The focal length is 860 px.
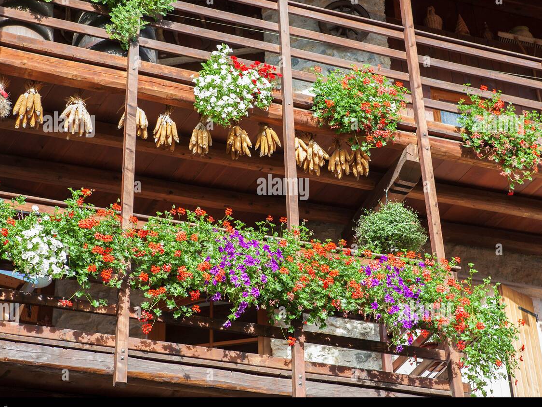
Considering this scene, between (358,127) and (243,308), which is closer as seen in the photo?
(243,308)

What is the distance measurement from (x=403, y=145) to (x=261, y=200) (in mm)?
1863

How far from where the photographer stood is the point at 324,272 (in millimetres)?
7307

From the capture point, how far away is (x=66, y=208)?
23.3 feet

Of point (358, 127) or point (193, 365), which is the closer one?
point (193, 365)

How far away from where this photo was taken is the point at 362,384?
7.28 meters

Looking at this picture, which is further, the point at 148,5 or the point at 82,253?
the point at 148,5

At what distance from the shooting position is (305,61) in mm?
10297

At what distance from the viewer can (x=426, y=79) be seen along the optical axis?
9.28 metres

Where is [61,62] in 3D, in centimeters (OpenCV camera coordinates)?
(-192, -129, 789)

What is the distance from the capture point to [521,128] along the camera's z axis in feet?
29.8

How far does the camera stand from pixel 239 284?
6.98 m

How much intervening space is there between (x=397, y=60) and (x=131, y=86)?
4.62 meters

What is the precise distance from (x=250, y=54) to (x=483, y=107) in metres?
3.73

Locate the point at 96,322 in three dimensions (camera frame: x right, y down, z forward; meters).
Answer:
(-1.87, 1.27, 9.17)

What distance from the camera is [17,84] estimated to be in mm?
8191

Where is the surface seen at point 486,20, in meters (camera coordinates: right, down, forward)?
(3.19, -2.70, 12.63)

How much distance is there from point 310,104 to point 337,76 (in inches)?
18.1

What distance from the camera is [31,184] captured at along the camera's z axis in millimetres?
9555

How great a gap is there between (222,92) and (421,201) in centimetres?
316
